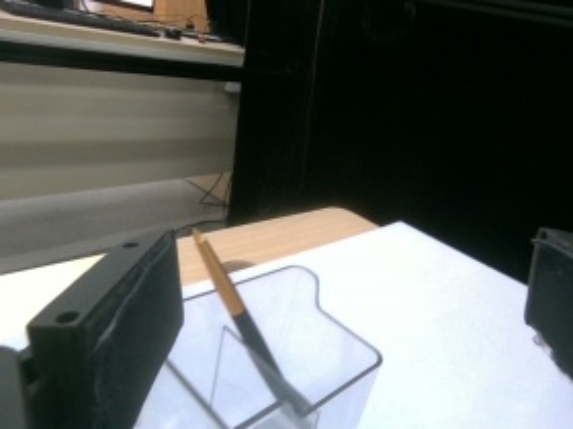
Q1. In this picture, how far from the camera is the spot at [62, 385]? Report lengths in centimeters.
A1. It's about 6.4 centimeters away.

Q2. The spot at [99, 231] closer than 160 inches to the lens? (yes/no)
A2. Yes.

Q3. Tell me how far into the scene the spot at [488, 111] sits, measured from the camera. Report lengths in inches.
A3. 43.2 inches.

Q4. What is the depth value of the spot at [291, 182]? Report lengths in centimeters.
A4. About 155.4 centimeters.

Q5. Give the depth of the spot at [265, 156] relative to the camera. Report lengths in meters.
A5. Maybe 1.431 meters.

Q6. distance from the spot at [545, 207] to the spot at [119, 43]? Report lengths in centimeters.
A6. I get 127.7 centimeters.

